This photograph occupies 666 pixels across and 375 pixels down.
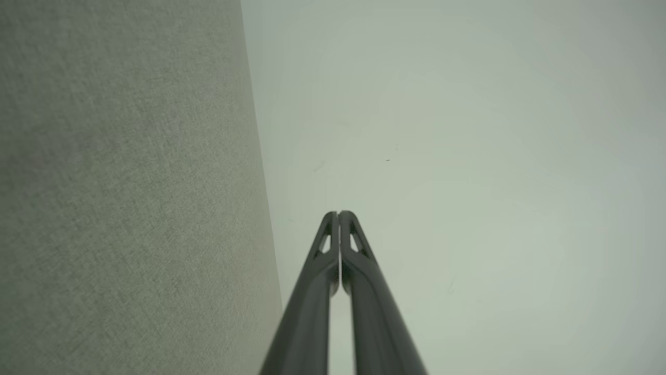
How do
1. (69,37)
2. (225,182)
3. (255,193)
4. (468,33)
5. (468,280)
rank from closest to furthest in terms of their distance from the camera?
(69,37) < (225,182) < (255,193) < (468,33) < (468,280)

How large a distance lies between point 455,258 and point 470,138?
0.288 m

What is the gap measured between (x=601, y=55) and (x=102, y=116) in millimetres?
703

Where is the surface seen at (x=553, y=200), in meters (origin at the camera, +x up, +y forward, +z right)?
(-0.046, 0.528, 0.471)

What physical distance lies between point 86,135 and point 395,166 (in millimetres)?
504

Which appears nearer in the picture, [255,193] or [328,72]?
[255,193]

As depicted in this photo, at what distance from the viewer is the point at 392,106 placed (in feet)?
1.654

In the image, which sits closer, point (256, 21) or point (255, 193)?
point (255, 193)

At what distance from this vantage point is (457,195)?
54.6cm

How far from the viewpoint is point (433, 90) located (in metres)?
0.482

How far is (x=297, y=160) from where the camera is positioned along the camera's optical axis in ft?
1.919

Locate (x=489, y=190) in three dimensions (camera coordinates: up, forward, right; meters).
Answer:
(-0.024, 0.527, 0.327)

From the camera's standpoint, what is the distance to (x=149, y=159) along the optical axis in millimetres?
150

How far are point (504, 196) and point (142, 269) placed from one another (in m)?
0.608

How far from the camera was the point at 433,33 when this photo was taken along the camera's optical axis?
1.439 feet

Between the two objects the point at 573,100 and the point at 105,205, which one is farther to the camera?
the point at 573,100

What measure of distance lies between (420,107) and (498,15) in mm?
192

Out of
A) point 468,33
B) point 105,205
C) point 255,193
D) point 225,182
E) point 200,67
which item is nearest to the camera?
point 105,205

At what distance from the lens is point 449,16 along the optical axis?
0.423 metres

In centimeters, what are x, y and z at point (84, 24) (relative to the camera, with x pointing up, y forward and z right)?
(7.0, 10.8, -11.2)

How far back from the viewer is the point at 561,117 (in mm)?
473

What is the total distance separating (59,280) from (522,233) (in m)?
0.714

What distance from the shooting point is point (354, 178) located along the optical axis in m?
0.572
